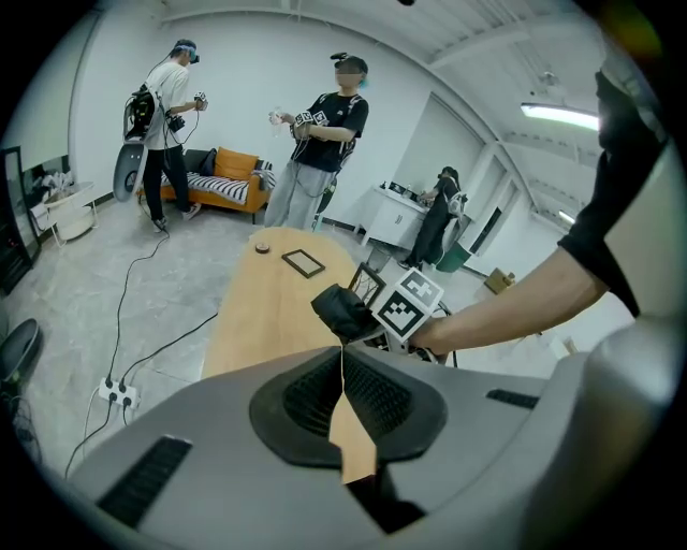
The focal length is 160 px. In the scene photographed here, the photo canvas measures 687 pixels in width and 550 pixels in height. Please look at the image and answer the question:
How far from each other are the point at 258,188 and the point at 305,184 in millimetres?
726

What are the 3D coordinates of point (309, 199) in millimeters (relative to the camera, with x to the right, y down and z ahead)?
(-230, -531, 1117)

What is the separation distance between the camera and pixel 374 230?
2102mm

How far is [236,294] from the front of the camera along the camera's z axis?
0.433 metres

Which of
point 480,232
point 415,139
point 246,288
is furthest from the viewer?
point 480,232

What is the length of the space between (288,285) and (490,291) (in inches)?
179.26

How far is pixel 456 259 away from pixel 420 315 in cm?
309.0

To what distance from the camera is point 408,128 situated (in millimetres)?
1728

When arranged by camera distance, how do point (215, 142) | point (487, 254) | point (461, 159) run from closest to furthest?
point (215, 142), point (461, 159), point (487, 254)

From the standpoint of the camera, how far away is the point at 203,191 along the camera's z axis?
1255 millimetres

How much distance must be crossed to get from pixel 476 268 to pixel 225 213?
5561 millimetres

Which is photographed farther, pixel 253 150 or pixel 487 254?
pixel 487 254

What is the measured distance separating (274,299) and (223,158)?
2.087m

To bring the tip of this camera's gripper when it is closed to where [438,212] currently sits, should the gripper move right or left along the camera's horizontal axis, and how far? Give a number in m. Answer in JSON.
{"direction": "right", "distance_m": 1.254}

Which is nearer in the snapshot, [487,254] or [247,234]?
[247,234]

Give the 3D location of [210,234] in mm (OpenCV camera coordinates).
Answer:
(-1203, -343, 1246)

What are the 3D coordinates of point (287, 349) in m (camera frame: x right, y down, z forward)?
(-0.134, 0.194, 0.370)

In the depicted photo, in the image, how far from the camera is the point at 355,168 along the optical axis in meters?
1.996

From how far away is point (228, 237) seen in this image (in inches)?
51.59

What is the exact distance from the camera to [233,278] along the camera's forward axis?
47.3 cm

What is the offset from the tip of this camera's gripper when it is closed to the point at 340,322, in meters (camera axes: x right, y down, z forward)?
(-0.009, 0.049, 0.205)

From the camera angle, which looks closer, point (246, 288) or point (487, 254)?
point (246, 288)

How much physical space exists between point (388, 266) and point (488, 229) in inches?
145.25

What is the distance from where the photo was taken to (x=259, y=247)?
0.620 m

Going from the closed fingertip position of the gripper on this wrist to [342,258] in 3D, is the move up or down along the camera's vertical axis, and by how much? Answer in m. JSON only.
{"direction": "up", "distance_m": 0.122}

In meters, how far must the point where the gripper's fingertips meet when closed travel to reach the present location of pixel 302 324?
0.368

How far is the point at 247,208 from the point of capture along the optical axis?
1481mm
